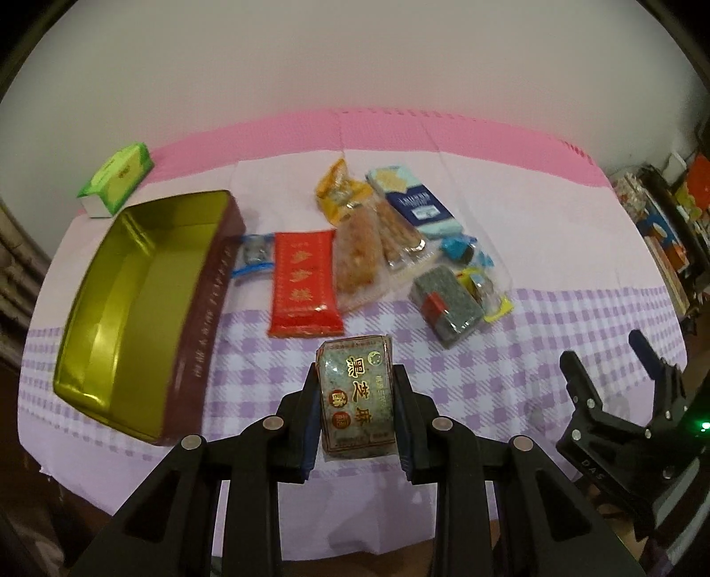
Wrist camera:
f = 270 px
> Where along the depth axis is point (151, 462), counting from the camera, in centimetres? Leave out the unit.
15.3
> Say the depth of the purple-checked tablecloth @ (510, 382). [centimetres] Leave out the unit.
19.9
> Kindly provide the distance between point (561, 215) and point (462, 195). [centimetres] Leave out the unit.
17.5
> Is the open gold-lined maroon toffee tin @ (133, 302) farther from the camera than point (167, 370)?
Yes
> From where this photo was taken, how far away is point (307, 223), in centimetres? Leave out the unit.
27.6
> For this image, determine the depth of point (482, 206). [centimetres] Leave out the unit.
30.1
